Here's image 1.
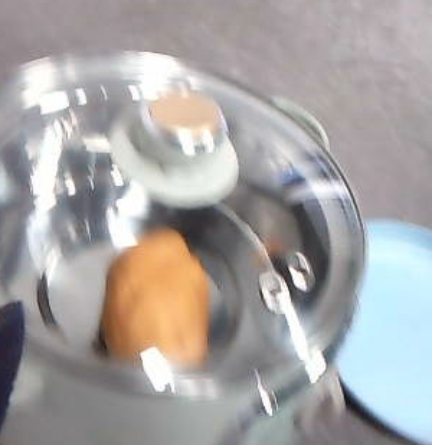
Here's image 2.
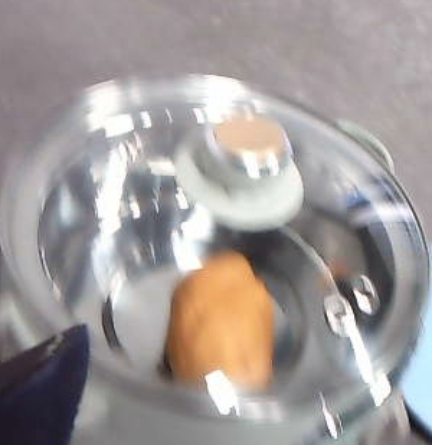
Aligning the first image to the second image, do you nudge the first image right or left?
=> right
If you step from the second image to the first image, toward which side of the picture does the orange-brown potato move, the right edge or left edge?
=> left edge
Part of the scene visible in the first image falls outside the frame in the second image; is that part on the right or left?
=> right
